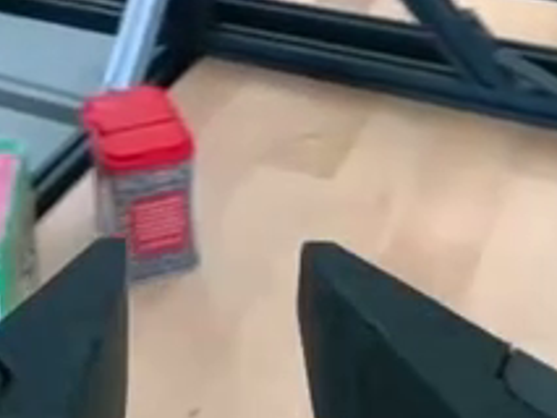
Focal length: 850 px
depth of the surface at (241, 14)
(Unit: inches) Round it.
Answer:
26 inches
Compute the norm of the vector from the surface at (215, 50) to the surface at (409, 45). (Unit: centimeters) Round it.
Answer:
14 centimeters
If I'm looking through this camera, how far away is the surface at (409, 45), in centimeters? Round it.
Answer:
62 centimeters
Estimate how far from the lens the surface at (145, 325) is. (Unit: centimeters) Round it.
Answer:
43 centimeters
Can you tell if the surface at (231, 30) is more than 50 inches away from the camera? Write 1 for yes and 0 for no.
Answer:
0
